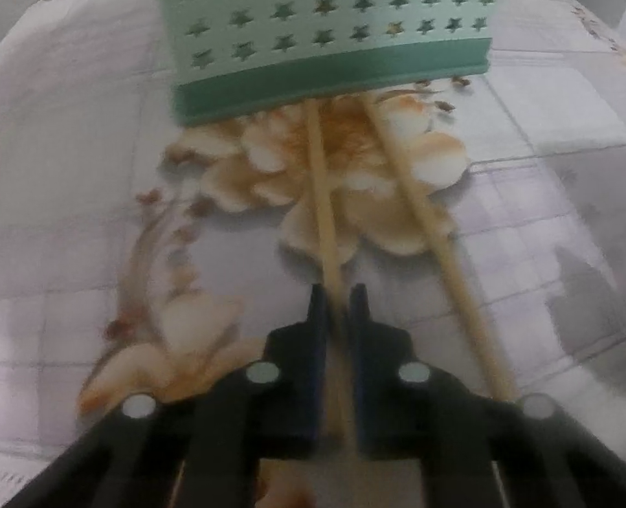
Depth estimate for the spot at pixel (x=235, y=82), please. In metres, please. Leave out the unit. 0.168
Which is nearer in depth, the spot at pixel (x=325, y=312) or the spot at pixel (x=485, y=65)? spot at pixel (x=325, y=312)
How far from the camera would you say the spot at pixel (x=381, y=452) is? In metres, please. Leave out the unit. 0.071
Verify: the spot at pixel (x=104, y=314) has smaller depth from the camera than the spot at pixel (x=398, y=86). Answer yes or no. yes
